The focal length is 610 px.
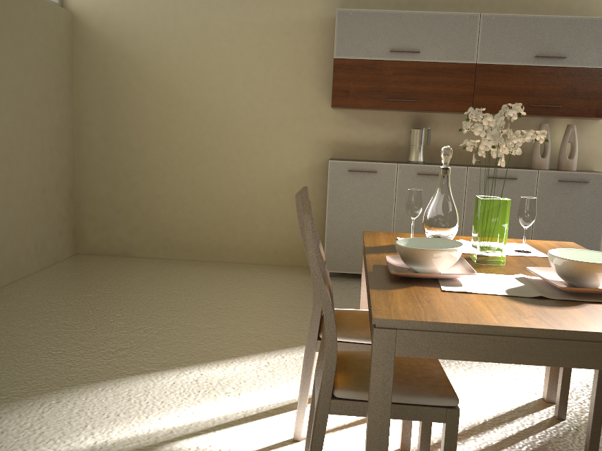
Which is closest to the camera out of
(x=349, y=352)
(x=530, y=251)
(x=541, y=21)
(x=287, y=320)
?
(x=349, y=352)

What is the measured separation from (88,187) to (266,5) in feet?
7.63

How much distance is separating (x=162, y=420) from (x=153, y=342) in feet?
3.21

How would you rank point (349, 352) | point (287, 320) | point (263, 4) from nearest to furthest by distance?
point (349, 352) → point (287, 320) → point (263, 4)

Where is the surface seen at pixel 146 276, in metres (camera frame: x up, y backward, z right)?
(-0.43, -5.08, -1.28)

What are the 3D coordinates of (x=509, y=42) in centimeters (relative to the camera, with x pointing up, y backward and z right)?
(147, -489, 167)

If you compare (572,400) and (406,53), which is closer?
(572,400)

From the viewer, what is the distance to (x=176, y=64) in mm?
5476

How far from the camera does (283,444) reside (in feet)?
8.09

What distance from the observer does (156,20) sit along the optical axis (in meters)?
5.43

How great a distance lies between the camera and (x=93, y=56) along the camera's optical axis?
552 cm

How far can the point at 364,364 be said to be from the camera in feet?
6.76

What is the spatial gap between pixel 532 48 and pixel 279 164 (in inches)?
91.4

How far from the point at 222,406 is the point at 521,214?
157 cm

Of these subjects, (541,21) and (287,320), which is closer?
(287,320)

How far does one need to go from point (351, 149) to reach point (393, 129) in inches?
16.1

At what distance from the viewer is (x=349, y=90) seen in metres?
5.05

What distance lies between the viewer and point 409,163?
5.12 meters

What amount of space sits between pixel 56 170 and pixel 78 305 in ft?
5.32

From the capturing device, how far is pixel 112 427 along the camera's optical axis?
2.55 m

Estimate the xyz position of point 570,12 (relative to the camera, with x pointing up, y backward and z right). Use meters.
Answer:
(1.80, -5.14, 2.28)

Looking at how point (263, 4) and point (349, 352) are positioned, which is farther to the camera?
point (263, 4)

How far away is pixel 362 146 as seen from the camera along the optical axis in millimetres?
5446
